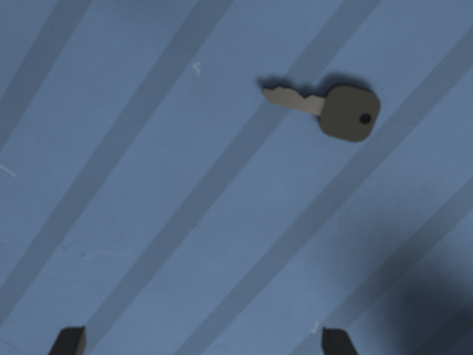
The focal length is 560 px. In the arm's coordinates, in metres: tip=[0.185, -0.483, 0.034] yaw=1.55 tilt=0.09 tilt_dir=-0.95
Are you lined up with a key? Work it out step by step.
Key: pixel (333, 108)
Going straight down, the gripper lands at: (220, 193)
Offset right in the picture ≈ 0.038 m
Offset up in the picture ≈ 0.036 m
Picture right, in the arm's axes = (cos(yaw), sin(yaw)) = (cos(1.55), sin(1.55)) = (0.021, 1.000)
Picture up, in the arm's axes = (-sin(yaw), cos(yaw)) = (-1.000, 0.021)
Move = offset right × picture right + offset up × picture up = 0.038 × (0.021, 1.000) + 0.036 × (-1.000, 0.021) = (-0.035, 0.039) m
Target = tip + move = (0.185, -0.483) + (-0.035, 0.039) = (0.150, -0.444) m
Distance to move = √((-0.035)² + 0.039²) = 0.052 m
Lined up (within 0.02 m)? 0.052 ≥ 0.02, so no
